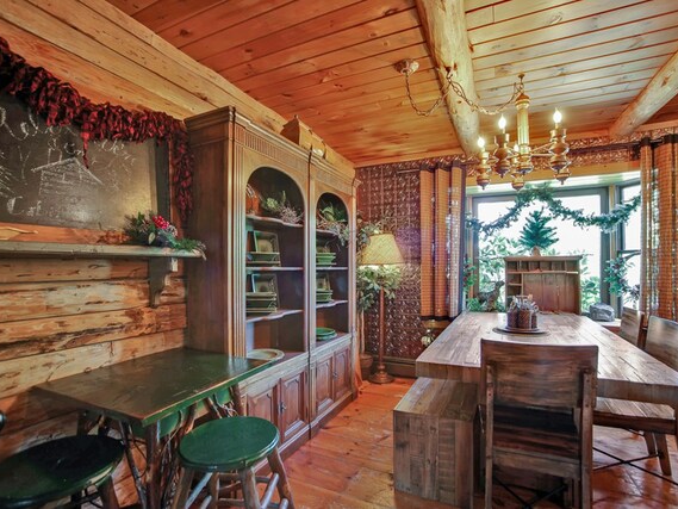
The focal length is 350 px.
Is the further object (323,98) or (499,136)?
(499,136)

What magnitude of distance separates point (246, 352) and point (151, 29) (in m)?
1.90

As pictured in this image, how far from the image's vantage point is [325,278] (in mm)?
3410

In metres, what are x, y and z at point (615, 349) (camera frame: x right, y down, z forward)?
(1.61, 0.55, 2.01)

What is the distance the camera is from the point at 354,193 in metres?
3.48

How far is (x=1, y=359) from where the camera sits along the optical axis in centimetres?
135

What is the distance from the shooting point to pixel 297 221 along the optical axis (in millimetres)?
2637

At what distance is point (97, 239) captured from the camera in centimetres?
163

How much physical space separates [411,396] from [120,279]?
5.89 feet

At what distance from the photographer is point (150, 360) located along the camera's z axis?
1.77 metres

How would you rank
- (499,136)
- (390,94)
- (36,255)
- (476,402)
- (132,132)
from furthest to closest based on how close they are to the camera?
1. (499,136)
2. (390,94)
3. (476,402)
4. (132,132)
5. (36,255)

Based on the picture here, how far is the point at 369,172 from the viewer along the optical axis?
4405 millimetres

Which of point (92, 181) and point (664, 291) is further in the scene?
point (664, 291)

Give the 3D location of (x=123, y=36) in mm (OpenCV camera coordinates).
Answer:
(-1124, -1139, 1841)

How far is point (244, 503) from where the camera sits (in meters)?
1.34

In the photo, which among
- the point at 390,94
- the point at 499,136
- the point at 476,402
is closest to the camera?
the point at 476,402

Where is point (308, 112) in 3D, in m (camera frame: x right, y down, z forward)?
(-0.27, -1.24, 3.05)

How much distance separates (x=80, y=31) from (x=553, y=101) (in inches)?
126

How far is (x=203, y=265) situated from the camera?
201cm

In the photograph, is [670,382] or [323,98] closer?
[670,382]

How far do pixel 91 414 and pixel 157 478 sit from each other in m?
0.43

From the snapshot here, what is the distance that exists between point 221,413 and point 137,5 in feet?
6.91

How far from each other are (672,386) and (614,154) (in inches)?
112
